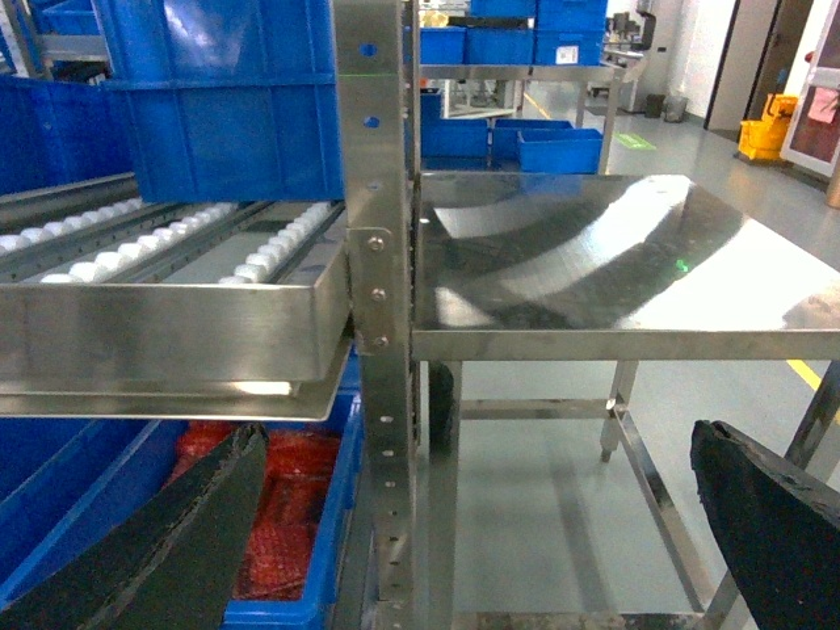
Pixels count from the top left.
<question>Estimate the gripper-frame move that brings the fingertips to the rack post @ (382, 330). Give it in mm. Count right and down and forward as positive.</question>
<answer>[-58, 180, 346]</answer>
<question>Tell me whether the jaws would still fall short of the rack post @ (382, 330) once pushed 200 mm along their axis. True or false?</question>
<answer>True</answer>
